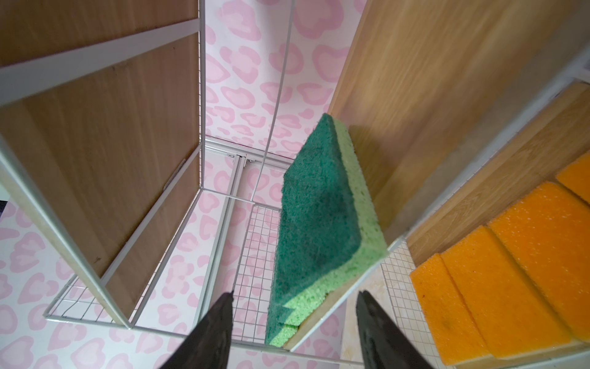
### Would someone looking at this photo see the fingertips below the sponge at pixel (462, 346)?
no

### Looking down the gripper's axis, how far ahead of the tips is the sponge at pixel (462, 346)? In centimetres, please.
7.8 cm

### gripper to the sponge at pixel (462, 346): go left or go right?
right

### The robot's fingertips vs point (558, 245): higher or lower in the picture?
lower

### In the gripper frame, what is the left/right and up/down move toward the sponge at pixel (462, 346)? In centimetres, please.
20.8 cm right; 19.0 cm down

